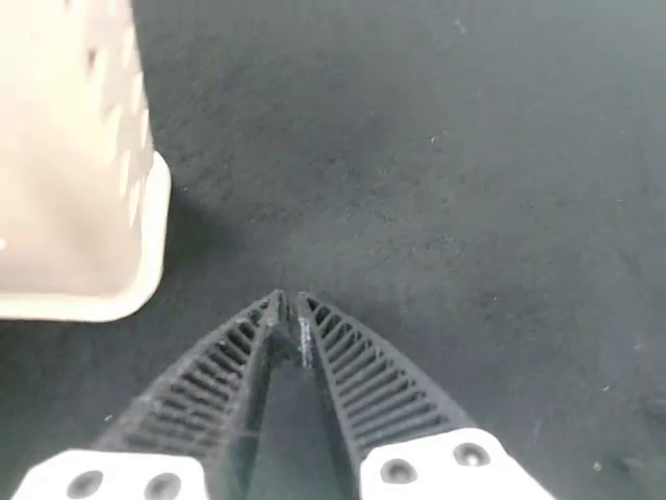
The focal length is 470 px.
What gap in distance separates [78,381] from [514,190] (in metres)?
0.181

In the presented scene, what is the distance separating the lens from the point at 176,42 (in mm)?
199

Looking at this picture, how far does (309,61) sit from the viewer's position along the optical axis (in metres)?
0.212

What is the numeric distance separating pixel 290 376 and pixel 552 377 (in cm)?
9.8

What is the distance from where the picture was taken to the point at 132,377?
0.144 meters

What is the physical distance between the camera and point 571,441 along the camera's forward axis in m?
0.167

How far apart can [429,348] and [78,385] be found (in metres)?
0.114

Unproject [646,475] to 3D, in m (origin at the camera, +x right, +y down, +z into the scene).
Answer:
(0.115, 0.083, 0.168)

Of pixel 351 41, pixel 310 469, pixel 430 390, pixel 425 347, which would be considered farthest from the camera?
pixel 351 41

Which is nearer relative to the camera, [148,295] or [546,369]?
[148,295]

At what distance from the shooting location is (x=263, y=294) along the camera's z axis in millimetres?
164

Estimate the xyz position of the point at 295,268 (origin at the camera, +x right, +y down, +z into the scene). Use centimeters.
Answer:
(-1.2, 0.9, 17.0)

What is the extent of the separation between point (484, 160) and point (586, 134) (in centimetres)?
6.3

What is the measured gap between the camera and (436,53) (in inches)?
9.14

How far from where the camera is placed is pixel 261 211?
176mm

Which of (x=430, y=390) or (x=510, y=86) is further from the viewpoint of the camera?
(x=510, y=86)

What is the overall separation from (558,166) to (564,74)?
0.061 meters

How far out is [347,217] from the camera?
18.4 cm

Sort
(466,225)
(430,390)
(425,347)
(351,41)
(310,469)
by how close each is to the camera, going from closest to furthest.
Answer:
(430,390) < (310,469) < (425,347) < (466,225) < (351,41)

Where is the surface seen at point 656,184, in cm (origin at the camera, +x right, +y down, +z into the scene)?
(15.9, -2.8, 22.9)

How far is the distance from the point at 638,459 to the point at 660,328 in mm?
56

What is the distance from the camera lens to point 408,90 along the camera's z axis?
8.59 inches

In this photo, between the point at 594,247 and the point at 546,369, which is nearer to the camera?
the point at 546,369
